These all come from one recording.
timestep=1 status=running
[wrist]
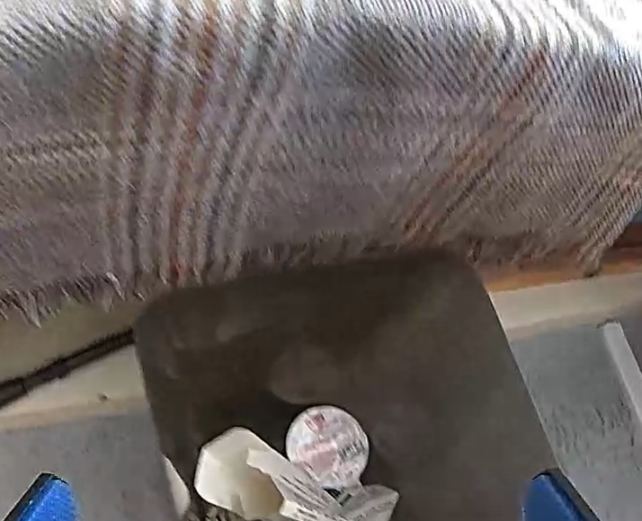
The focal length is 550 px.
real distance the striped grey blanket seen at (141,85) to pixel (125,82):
0.5 cm
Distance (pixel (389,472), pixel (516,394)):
17.7 cm
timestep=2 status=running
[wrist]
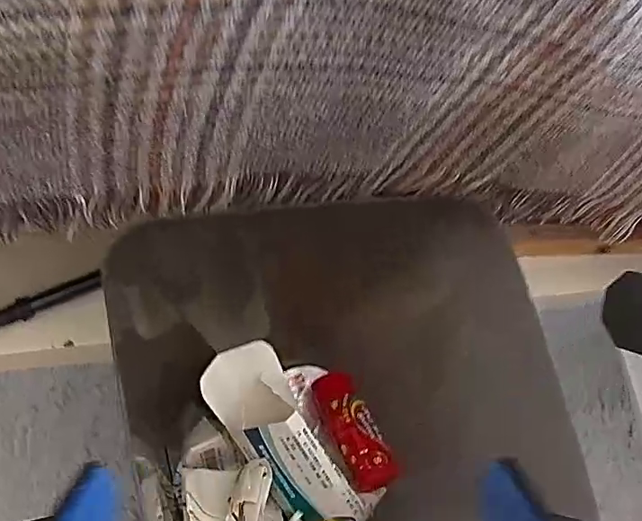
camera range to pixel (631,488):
48.1 cm
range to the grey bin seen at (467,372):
29.5 cm
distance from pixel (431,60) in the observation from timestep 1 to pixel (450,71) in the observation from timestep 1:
1.0 cm
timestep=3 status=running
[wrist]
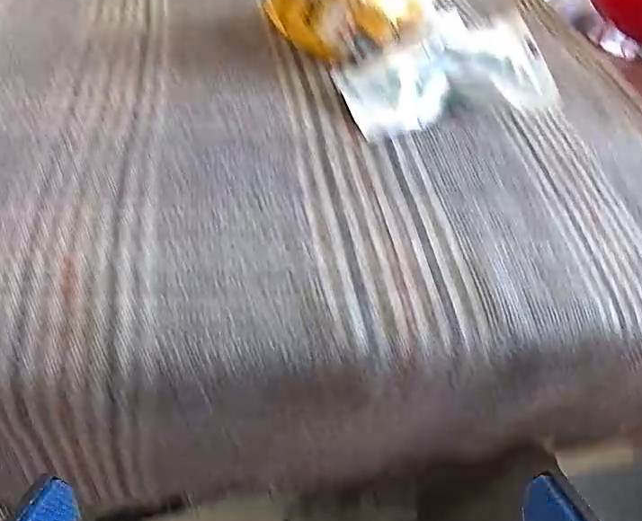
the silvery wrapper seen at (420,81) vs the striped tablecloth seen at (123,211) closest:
the striped tablecloth
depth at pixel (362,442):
24.0 cm
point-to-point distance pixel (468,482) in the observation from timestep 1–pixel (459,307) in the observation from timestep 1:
11.8 cm
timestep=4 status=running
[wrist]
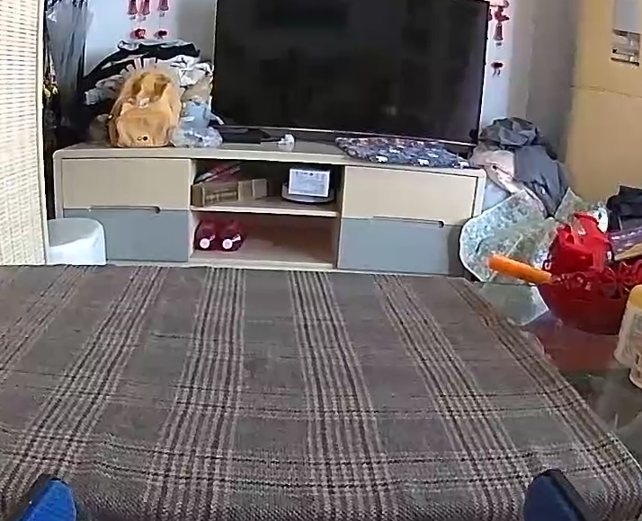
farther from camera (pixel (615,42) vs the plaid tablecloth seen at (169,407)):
pixel (615,42)
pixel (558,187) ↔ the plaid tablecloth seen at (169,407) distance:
191.0 cm
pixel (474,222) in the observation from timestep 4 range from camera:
186.0 cm
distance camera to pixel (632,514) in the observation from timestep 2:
46.8 cm
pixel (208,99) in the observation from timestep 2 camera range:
16.2 cm
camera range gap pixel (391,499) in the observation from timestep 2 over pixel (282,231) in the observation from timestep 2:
12.2 cm
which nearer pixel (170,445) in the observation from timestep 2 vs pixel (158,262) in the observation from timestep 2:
pixel (158,262) in the observation from timestep 2
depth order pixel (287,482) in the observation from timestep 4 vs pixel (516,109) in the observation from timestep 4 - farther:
pixel (516,109) in the observation from timestep 4
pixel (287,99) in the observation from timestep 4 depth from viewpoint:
209.0 cm
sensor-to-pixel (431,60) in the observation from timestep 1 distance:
17.8 cm
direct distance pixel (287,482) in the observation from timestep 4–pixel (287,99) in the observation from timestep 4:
188.4 cm
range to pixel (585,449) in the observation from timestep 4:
44.1 cm
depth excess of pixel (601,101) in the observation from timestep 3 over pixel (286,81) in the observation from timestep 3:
6.6 cm
